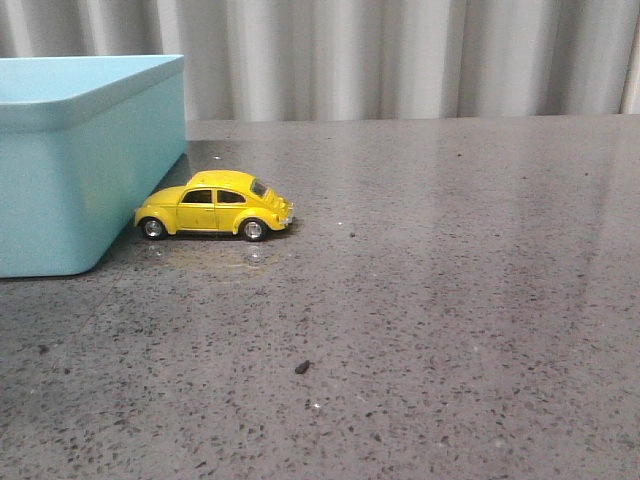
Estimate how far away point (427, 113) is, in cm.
71.7
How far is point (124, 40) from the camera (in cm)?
71.2
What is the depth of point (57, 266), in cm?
28.1
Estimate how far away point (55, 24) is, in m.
0.719
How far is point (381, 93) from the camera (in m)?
0.795
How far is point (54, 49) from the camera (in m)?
0.719
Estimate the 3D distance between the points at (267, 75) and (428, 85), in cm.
23.1
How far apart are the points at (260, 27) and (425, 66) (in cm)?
23.7
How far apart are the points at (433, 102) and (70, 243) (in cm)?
56.7
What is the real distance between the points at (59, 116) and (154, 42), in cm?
61.0
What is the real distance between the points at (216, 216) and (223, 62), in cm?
52.5
